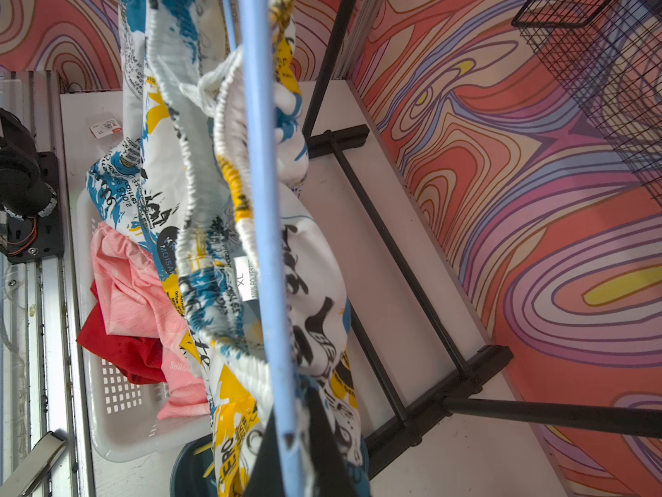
Input: camera to the spot at (348, 86) longer than camera to the spot at (565, 224)?
Output: yes
Input: For this image, determine the depth of the spot at (314, 57). Answer in millimeters.
Output: 781
Input: Can you estimate how far the spot at (348, 86) is from the spot at (314, 57), in millimeters?
Output: 124
Input: Which has the lower depth value, the spot at (36, 421) or the spot at (537, 377)?
Output: spot at (36, 421)
Input: So how far is the spot at (537, 377) from the spot at (565, 224), in millimeters?
Output: 283
Input: How far does the spot at (173, 434) lie from the point of view of this shot, in millimeters?
Output: 295
Input: What's the camera's distance to the spot at (604, 466), in millimeters?
Output: 538
Input: How far is it from the spot at (173, 434) over to the spot at (604, 466), in millimeters?
Output: 696
